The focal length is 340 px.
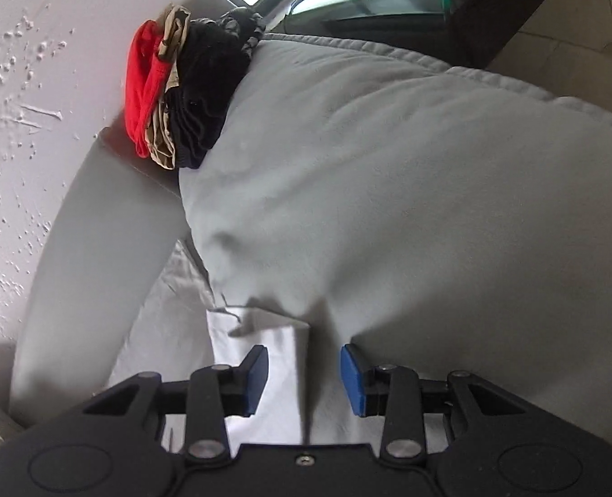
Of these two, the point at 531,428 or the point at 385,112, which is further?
the point at 385,112

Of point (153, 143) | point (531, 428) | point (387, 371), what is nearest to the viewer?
point (531, 428)

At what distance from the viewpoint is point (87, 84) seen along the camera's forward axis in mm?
462

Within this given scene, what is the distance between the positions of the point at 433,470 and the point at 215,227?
0.845 ft

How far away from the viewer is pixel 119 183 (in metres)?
0.481

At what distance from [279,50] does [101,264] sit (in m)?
0.461

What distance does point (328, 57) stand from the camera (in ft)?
0.789

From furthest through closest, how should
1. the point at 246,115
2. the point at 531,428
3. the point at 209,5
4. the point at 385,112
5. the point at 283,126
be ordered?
1. the point at 209,5
2. the point at 246,115
3. the point at 283,126
4. the point at 385,112
5. the point at 531,428

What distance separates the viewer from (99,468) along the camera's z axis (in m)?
0.042

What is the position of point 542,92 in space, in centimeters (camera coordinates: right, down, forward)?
(11.5, -8.0, 12.3)

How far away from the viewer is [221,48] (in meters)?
0.313

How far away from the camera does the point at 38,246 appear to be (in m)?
0.567

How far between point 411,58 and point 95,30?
0.556 m

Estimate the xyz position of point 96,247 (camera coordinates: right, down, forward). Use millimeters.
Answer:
(-370, -8, 512)

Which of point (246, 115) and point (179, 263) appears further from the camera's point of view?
point (179, 263)

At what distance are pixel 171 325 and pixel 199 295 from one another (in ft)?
0.226

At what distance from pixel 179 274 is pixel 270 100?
12.30 inches

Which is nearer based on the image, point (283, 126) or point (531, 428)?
point (531, 428)

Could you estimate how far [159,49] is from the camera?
31.4 centimetres

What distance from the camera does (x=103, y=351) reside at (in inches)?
22.70

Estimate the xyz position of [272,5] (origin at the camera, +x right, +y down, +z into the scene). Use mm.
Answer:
(-74, -526, 585)

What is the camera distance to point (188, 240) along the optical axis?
19.97 inches

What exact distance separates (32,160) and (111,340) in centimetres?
40.0
